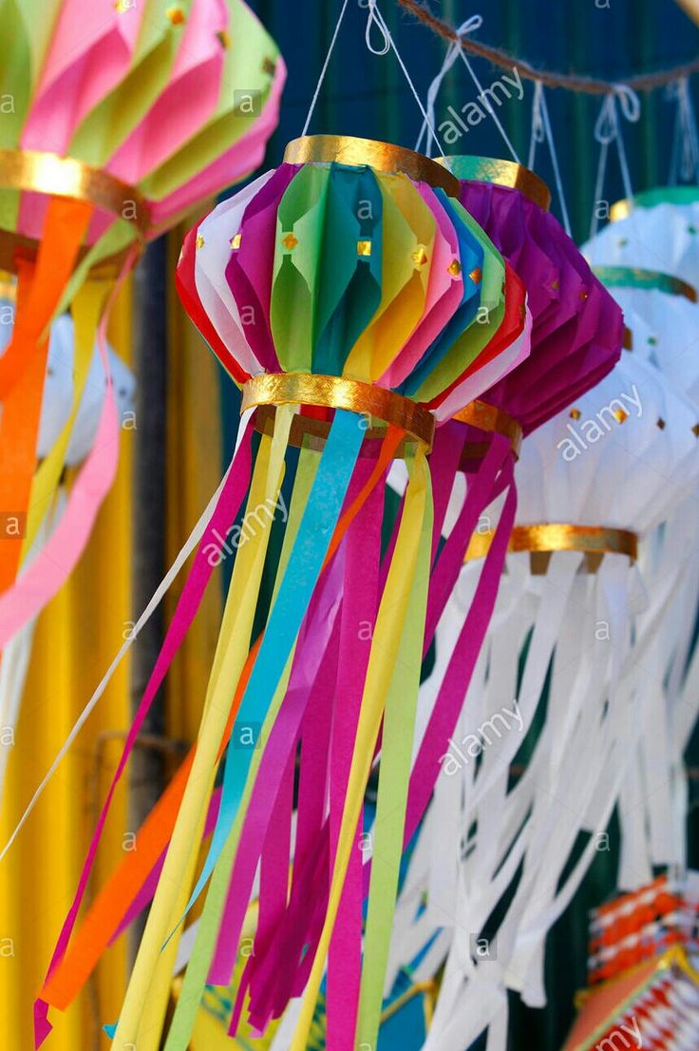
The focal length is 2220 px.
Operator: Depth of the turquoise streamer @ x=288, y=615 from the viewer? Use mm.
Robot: I'd estimate 1438 mm.
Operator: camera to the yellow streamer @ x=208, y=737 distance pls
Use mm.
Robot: 1400 mm from the camera.
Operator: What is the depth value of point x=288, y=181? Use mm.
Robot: Around 1469 mm.
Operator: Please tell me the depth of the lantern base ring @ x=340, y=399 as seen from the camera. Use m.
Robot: Depth: 1.452 m.
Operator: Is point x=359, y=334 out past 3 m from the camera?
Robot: No
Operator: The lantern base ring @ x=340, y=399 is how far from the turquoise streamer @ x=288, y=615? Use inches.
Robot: The distance is about 5.7 in.
